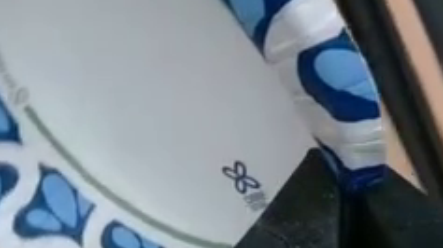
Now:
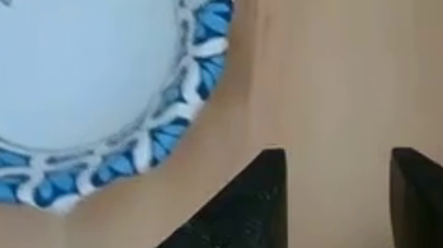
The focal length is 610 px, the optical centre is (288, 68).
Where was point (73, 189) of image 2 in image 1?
out of view
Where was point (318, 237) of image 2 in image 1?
out of view
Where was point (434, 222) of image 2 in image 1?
on the gripper
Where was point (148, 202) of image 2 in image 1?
out of view
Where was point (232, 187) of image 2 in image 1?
on the gripper
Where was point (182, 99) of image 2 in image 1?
out of view
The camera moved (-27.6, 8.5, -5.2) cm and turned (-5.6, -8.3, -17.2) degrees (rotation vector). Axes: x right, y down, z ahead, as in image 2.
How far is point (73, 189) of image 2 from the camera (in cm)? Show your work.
In image 1: out of view, so can't triangulate
Estimated depth ≈ 26.9 cm
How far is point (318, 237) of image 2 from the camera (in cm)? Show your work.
In image 1: out of view, so can't triangulate
Estimated depth ≈ 31.5 cm
